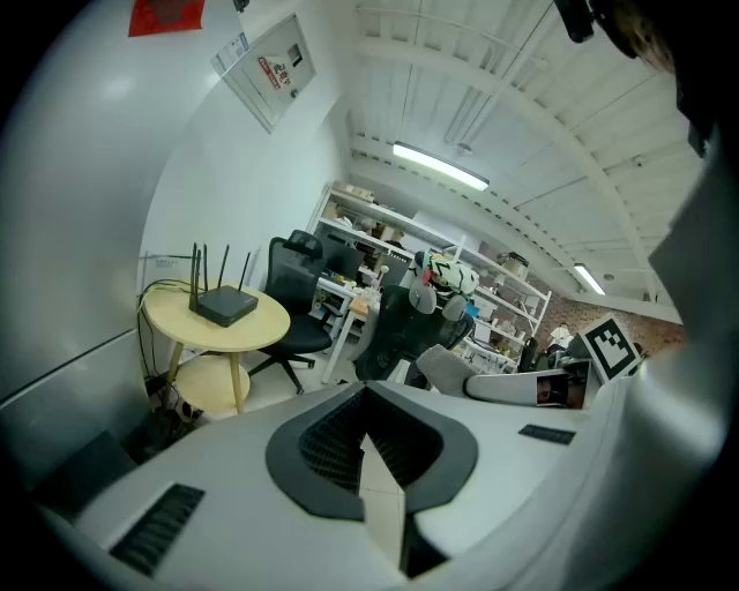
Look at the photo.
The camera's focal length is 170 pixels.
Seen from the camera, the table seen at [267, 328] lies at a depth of 0.60 metres.
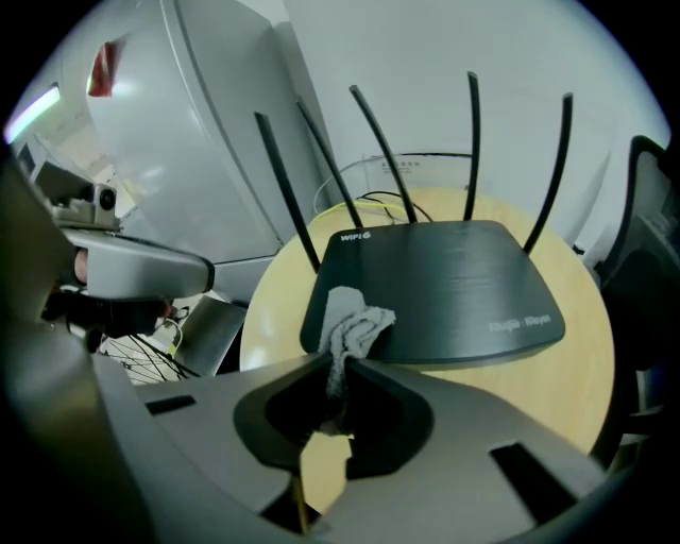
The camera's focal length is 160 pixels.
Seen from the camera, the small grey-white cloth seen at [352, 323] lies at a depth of 0.12 metres.
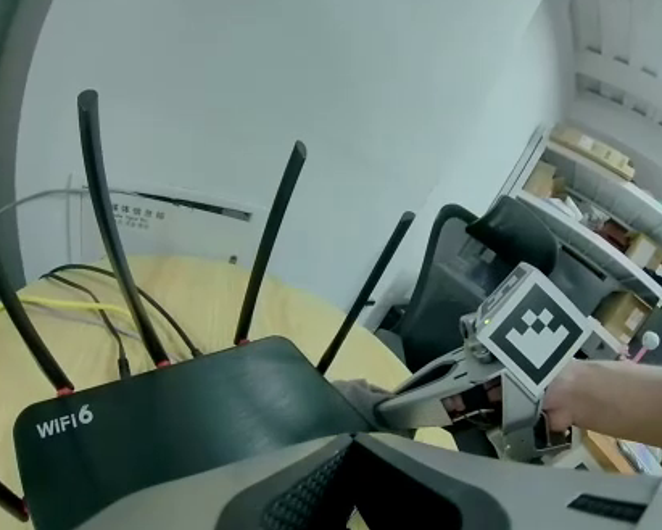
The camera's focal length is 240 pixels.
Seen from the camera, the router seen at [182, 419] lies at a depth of 0.14 metres.
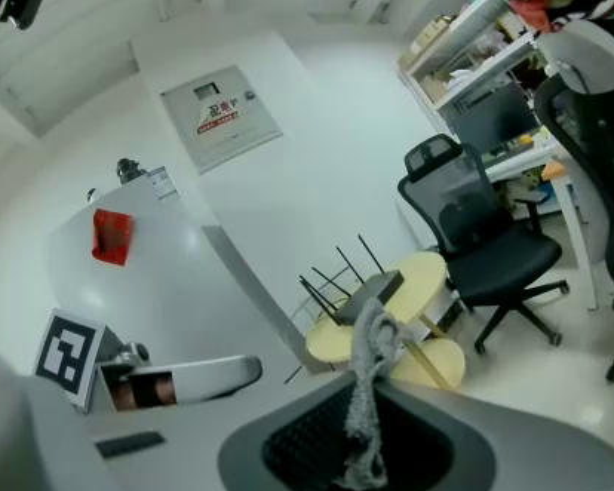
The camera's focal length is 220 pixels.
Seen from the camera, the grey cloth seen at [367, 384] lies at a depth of 0.09 metres.
